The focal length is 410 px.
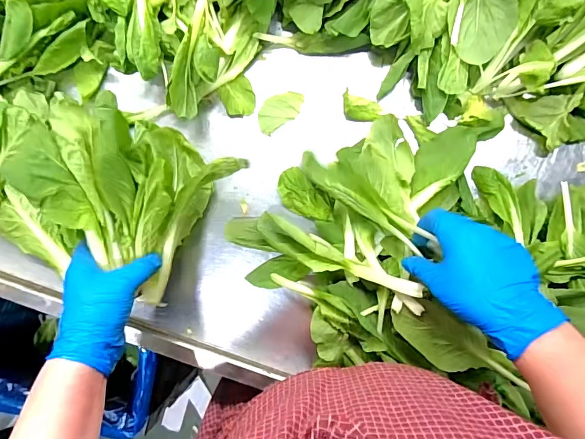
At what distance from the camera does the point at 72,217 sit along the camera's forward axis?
395 millimetres

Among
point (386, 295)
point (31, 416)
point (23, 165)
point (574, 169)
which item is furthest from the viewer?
point (574, 169)

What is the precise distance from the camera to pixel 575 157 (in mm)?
516

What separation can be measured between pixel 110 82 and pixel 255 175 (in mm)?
245

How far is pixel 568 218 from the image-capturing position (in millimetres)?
470

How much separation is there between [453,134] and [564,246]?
7.03 inches

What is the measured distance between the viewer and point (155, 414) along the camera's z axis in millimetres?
750

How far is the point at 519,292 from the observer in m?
0.345

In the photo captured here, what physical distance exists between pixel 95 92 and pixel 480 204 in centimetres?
52.3

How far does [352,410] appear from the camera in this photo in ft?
1.022

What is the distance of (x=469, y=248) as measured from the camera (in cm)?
36.4

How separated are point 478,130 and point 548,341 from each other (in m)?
0.282

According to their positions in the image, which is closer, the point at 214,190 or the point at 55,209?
the point at 55,209

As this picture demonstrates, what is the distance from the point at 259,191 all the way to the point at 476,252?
27.8cm

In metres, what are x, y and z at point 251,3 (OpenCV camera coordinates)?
(-0.049, -0.258, 0.490)

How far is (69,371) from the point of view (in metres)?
0.345

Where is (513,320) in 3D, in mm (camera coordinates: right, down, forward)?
(179, 82, 331)

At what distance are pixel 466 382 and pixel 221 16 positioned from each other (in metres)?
0.532

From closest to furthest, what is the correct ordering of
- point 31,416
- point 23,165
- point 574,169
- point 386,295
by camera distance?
point 31,416
point 23,165
point 386,295
point 574,169

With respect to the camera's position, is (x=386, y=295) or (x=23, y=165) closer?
(x=23, y=165)

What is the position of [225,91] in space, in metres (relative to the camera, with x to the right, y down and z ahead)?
(-0.089, -0.169, 0.541)

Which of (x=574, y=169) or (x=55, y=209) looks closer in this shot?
(x=55, y=209)

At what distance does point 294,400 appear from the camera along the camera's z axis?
330 mm
